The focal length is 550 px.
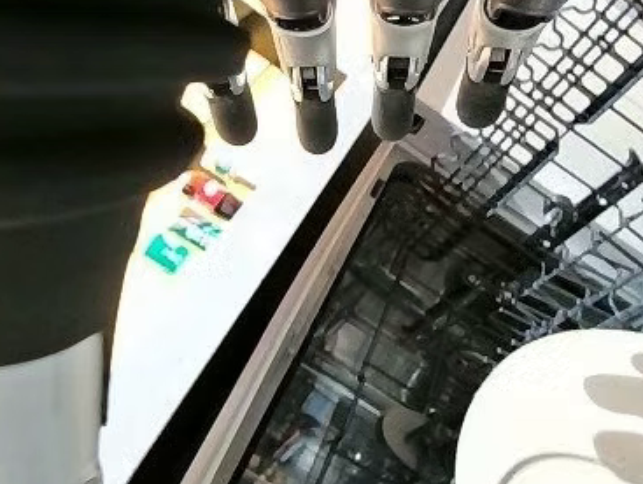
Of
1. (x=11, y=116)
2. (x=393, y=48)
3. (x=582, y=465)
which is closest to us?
(x=11, y=116)

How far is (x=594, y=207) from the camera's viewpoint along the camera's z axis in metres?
0.59

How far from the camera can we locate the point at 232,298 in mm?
331

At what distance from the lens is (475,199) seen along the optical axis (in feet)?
2.09

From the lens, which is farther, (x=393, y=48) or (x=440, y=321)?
(x=440, y=321)

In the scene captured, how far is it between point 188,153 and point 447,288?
0.64 metres

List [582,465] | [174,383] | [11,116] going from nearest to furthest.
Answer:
1. [11,116]
2. [582,465]
3. [174,383]

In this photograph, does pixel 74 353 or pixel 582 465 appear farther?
pixel 582 465

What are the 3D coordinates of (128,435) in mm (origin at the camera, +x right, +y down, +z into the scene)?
(-91, 92, 256)

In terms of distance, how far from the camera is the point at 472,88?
0.534 ft

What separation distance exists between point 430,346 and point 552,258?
179 mm

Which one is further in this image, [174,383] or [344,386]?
[344,386]

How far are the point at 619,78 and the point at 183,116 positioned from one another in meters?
0.51

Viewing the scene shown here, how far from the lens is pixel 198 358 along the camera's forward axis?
0.30 m

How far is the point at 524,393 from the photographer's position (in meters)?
0.24

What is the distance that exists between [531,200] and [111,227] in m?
0.61

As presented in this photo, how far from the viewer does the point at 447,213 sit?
66.0 cm

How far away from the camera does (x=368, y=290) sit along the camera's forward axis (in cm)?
61.5

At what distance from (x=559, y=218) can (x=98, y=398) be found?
0.61 metres

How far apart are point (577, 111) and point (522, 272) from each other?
0.712 feet

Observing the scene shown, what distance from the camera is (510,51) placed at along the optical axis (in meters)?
0.14

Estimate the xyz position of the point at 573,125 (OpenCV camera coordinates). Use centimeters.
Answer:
(23.8, -10.9, 53.1)

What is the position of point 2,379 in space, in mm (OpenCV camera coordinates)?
(-37, 16, 64)
